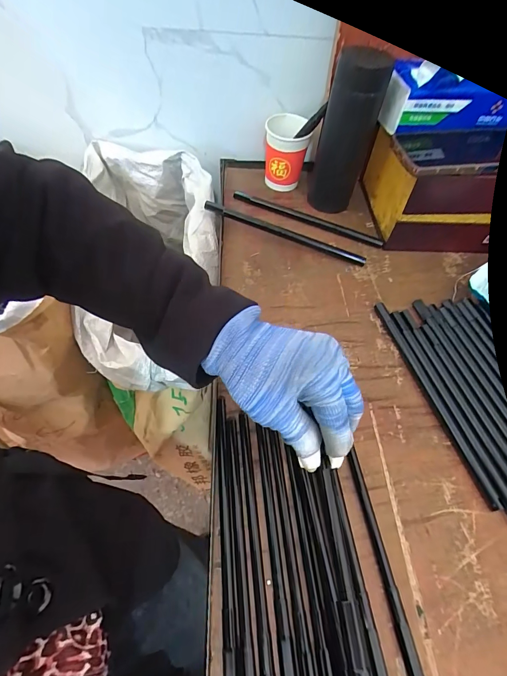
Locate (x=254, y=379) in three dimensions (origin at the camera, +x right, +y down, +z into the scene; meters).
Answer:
(0.001, 0.026, 0.219)

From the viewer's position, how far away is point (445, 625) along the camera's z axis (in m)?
0.250

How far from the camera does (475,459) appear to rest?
0.318m

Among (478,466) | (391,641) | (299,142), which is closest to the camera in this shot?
(391,641)

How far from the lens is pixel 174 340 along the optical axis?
23.6 cm

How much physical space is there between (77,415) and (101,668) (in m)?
0.379

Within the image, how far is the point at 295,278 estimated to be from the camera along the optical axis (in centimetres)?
43.8

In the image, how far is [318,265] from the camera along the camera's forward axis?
0.454 metres

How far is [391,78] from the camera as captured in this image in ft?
1.324

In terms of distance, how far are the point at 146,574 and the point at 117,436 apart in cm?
37.0

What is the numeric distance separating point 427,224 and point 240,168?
0.999ft

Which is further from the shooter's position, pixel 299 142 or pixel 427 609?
pixel 299 142

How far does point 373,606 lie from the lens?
0.823ft

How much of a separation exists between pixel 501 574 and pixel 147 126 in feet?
2.223

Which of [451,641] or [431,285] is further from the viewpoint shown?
[431,285]

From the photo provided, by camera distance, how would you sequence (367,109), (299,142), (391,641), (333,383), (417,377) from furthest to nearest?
(299,142) > (367,109) > (417,377) > (391,641) > (333,383)

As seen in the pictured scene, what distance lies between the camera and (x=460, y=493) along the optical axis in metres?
0.302

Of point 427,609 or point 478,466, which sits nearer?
point 427,609

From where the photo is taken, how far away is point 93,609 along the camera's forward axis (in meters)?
0.267

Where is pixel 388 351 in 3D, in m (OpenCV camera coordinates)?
(0.151, 0.016, 0.383)

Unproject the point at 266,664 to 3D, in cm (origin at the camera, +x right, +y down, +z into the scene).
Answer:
(0.8, 21.9, 22.9)

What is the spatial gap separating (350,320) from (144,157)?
386mm
